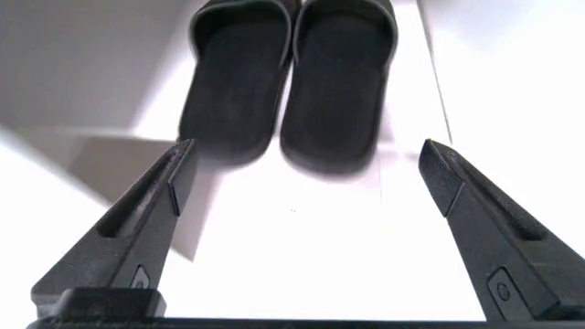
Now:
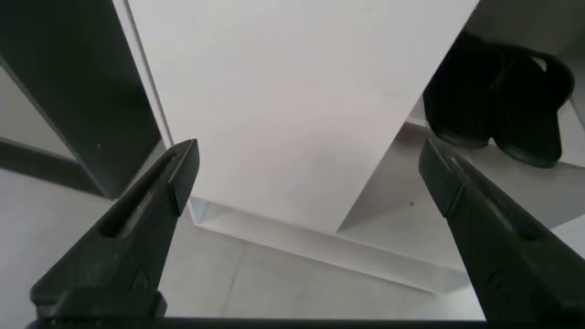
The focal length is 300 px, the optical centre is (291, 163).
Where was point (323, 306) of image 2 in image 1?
out of view
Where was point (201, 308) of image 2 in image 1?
out of view
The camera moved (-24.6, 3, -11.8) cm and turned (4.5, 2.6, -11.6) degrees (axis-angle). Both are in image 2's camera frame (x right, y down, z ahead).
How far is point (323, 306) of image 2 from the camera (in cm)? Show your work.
Same point in image 1: out of view, so can't triangulate
Depth ≈ 55.9 cm
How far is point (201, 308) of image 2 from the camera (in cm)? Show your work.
Same point in image 1: out of view, so can't triangulate
Depth ≈ 53.9 cm
